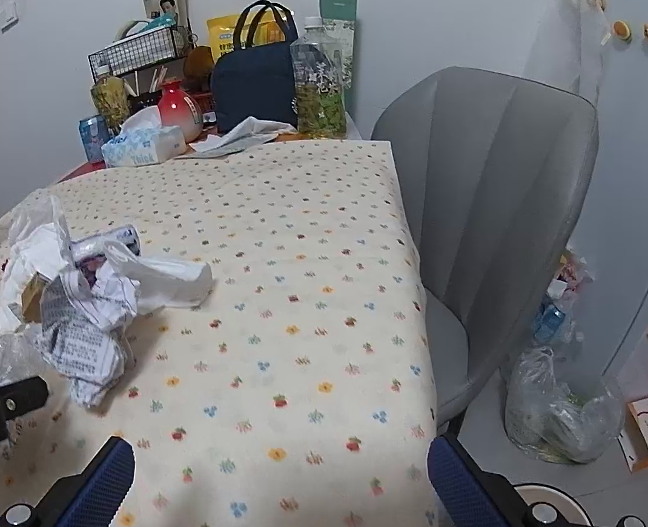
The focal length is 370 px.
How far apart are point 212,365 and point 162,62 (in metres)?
0.908

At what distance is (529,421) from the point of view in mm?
820

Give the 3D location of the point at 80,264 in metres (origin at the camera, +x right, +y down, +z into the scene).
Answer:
(-0.184, -0.006, 0.241)

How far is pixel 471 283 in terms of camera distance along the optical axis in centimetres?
64.8

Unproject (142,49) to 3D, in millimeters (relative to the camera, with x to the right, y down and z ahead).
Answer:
(-436, -580, 767)

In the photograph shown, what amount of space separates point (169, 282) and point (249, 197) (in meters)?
0.203

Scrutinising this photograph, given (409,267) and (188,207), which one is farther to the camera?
(188,207)

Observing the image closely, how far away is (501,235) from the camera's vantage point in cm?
57.0

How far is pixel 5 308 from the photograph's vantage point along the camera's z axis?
238mm

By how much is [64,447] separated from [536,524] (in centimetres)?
22.2

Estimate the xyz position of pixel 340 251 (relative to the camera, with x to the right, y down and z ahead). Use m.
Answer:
(0.014, -0.011, 0.314)

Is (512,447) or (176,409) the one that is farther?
(512,447)

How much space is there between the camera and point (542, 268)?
436mm

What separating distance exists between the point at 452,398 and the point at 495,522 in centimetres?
51.5

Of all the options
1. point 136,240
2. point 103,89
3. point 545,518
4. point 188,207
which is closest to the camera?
point 545,518

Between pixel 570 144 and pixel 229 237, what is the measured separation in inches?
18.33

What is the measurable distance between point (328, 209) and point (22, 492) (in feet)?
1.172

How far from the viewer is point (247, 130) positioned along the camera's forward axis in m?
0.669

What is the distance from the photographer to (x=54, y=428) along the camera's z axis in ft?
0.532

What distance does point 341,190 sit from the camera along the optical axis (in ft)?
1.411

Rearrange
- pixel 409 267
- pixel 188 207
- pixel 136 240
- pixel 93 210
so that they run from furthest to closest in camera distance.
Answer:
pixel 93 210
pixel 188 207
pixel 409 267
pixel 136 240

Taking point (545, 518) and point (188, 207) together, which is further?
point (188, 207)

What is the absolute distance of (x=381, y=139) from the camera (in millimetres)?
738
